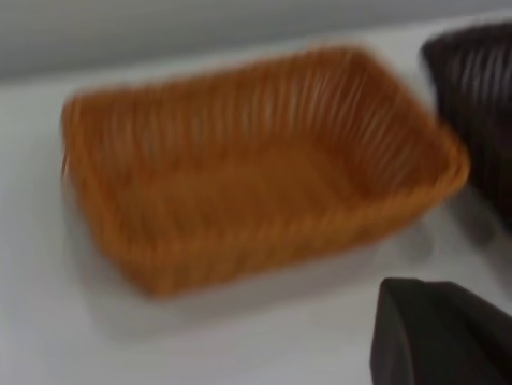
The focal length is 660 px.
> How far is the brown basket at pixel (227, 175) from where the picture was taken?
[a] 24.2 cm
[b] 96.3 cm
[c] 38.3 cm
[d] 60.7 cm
d
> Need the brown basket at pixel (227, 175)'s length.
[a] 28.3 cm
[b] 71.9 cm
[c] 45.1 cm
a
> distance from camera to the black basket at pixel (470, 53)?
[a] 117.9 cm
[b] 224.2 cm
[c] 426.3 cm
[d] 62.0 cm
d
